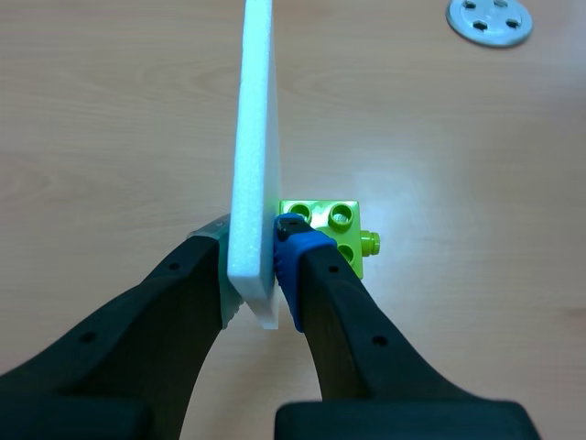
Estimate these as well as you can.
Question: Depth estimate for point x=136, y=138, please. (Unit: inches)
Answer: 10.2 in, roughly.

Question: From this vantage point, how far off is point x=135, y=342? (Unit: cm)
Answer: Close to 6.9 cm.

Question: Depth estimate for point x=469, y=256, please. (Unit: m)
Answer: It's roughly 0.234 m from the lens.

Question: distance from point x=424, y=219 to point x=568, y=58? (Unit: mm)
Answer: They're about 233 mm apart.

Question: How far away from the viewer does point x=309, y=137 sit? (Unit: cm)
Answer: I'd estimate 27.0 cm.

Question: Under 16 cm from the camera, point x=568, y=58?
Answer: no

